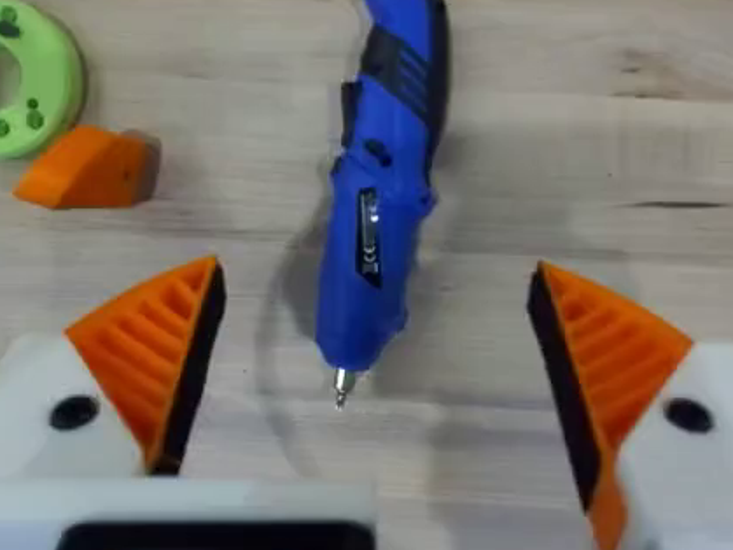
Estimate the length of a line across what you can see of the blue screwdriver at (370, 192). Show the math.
Actual span ~ 5.4 cm
Edges: (331, 187), (433, 201)
Span in pixels = sqrt((433 - 331)**2 + (201 - 187)**2) = 103 px
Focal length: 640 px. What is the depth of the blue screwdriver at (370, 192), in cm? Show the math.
Depth = focal length * actual span / span in pixels = 640 * 5.4 / 103 = 33.6 cm
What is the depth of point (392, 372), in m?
0.37
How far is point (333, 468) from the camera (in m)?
0.38
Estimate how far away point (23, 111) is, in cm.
34.6
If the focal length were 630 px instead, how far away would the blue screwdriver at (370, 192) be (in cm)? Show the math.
Depth = focal length * actual span / span in pixels = 630 * 5.4 / 103 = 33.0 cm
